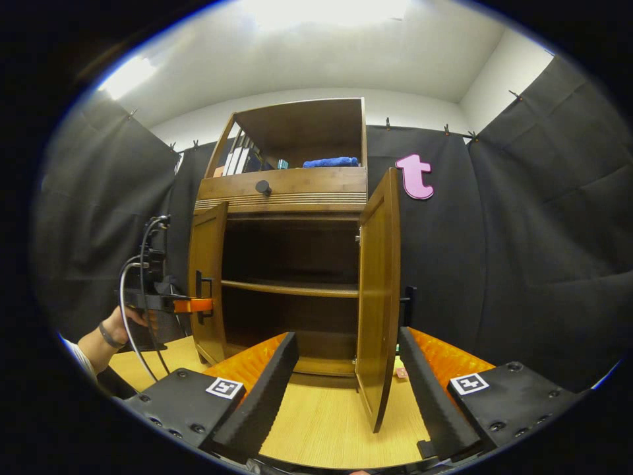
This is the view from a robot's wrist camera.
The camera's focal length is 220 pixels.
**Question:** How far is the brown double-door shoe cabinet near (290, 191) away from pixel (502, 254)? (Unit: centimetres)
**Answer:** 99.8 centimeters

